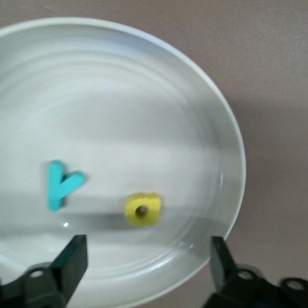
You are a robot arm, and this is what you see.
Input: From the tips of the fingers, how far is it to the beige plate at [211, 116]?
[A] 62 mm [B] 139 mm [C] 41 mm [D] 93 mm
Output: D
